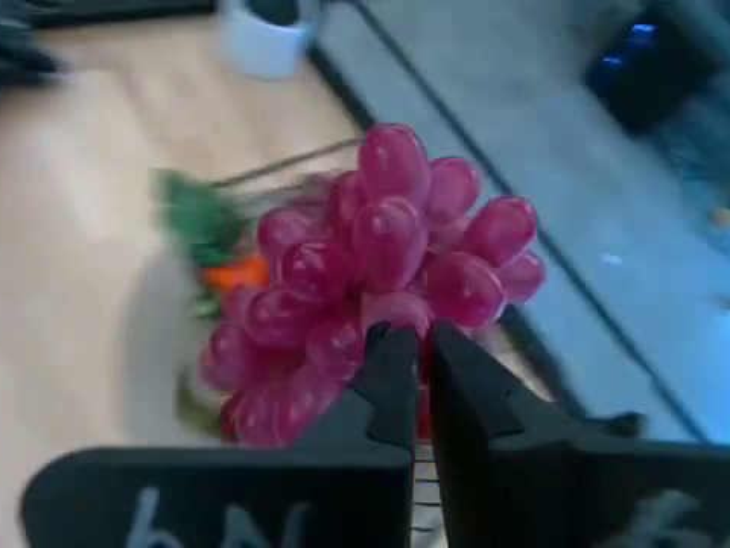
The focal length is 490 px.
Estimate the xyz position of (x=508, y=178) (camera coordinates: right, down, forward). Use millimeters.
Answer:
(578, -383, 1994)

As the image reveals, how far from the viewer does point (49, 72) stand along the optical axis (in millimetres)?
495

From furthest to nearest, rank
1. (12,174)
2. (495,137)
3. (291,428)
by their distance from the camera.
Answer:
(495,137) > (12,174) > (291,428)

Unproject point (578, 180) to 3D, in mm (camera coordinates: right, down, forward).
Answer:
(937, -410, 2169)

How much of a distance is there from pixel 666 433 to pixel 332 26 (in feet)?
6.649

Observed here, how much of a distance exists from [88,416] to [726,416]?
2140 mm

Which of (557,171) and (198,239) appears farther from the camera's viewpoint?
(557,171)

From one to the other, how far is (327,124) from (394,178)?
0.514 metres

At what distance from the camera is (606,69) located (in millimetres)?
2515

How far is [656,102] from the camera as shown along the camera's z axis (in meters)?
2.418

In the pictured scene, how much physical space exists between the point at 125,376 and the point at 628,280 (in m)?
1.998

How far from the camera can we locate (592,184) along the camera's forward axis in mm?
2188

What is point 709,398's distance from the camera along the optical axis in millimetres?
1815

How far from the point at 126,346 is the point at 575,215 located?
1977mm

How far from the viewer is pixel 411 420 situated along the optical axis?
0.067m

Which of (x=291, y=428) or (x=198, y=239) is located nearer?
(x=291, y=428)

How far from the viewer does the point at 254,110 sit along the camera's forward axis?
1.904 ft

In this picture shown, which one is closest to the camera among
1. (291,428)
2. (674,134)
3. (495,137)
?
(291,428)

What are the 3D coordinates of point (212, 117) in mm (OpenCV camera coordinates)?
(-171, -175, 553)

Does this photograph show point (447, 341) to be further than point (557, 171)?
No

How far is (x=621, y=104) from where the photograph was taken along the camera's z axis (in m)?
2.539

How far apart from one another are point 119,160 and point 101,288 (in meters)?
0.140

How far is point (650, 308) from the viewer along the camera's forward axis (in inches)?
76.24
